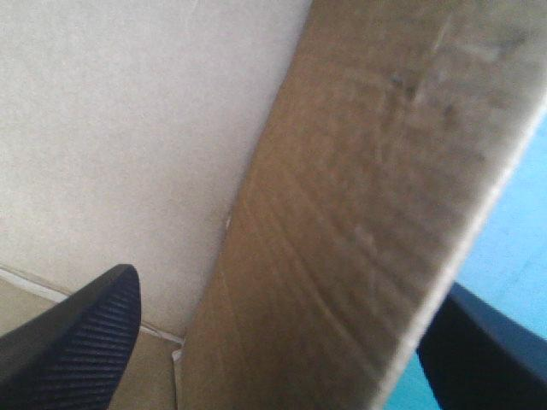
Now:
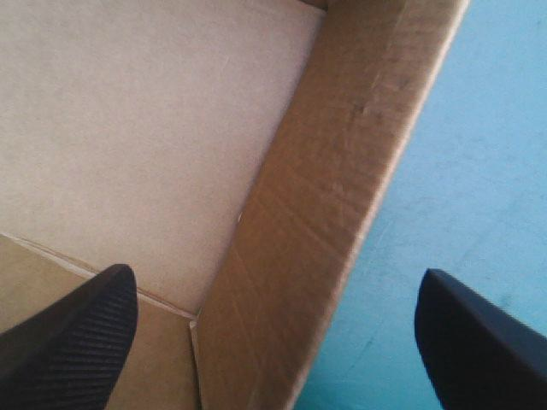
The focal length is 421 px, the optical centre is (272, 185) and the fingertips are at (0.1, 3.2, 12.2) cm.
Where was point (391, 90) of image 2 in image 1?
[479, 60]
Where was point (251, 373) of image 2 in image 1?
out of view
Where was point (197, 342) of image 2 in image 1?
[180, 382]
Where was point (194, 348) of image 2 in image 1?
[177, 390]
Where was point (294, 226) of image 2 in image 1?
[294, 274]
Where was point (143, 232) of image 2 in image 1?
[106, 239]
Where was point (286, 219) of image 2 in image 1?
[283, 256]
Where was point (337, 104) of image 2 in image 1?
[362, 76]
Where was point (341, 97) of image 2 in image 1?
[370, 64]
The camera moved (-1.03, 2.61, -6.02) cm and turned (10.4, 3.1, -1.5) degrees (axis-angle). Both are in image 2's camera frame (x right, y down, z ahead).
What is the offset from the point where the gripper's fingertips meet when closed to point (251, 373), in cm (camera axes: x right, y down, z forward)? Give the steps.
Match in image 1: out of view, so can't triangulate
Depth by eye ≈ 13.9 cm
Right of the camera = (x - centre x) * depth / focal length = (251 - 272) * 13.9 / 421 = -0.7 cm
Down from the camera = (y - centre y) * depth / focal length = (373 - 185) * 13.9 / 421 = 6.2 cm
Offset = (right, down, depth) - fingertips = (-0.7, 6.2, 13.9) - (0.1, 3.2, 12.2) = (-0.8, 3.0, 1.7) cm
If I closed now, would that point be between the fingertips? no
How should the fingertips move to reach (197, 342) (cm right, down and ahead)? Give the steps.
Match in image 1: (180, 382)
Lens distortion: small
Without the rotation = (180, 382) rotated by (-10.4, -3.1, 1.5) degrees = (137, 486)
Parallax in y = 486 - 342 = 144 px
Pixels from centre = 486 - 185 = 301 px
Depth = (focal length * move down - pixels from centre * move ahead) / parallax = (421 * 2.61 - 301 * (-6.02)) / 144 = (1098.81 - (-1812.02)) / 144 = 2910.83 / 144 = 20.2 cm
Right of the camera = (x - centre x) * depth / focal length = (197 - 272) * 20.2 / 421 = -3.6 cm
Down from the camera = (y - centre y) * depth / focal length = (342 - 185) * 20.2 / 421 = 7.5 cm
Offset = (right, down, depth) - fingertips = (-3.6, 7.5, 20.2) - (0.1, 3.2, 12.2) = (-3.7, 4.3, 8.0) cm
If I closed now, would that point be between the fingertips? no
